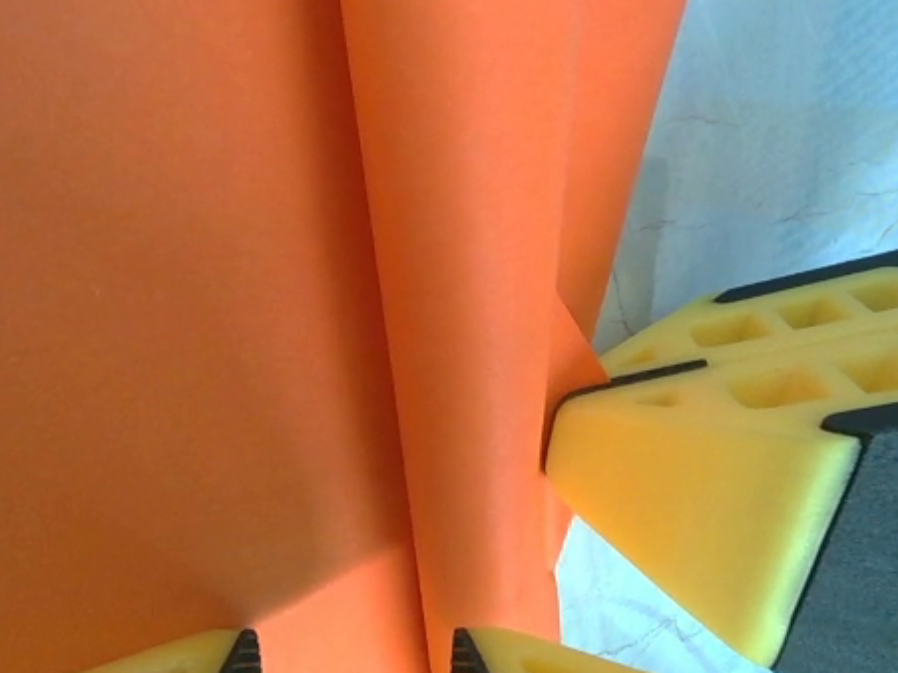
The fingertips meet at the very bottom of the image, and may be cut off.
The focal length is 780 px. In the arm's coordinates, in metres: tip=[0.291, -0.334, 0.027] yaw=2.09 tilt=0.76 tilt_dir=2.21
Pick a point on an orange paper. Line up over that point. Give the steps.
Orange paper: at (208, 339)
Spot straight below the gripper: (304, 631)
Gap right in the picture ~ -0.012 m
Gap up in the picture ~ 0.042 m
Picture right, in the arm's axes = (cos(yaw), sin(yaw)) = (cos(2.09), sin(2.09)) = (-0.496, 0.868)
Picture up, in the arm's axes = (-sin(yaw), cos(yaw)) = (-0.868, -0.496)
Move = gap right * picture right + gap up * picture up = -0.012 * (-0.496, 0.868) + 0.042 * (-0.868, -0.496) = (-0.031, -0.031) m
Target = tip + move = (0.291, -0.334) + (-0.031, -0.031) = (0.260, -0.365) m
Distance to move = sqrt((-0.031)**2 + (-0.031)**2) = 0.044 m
Lined up already (within 0.02 m)? 0.044 >= 0.02, so no
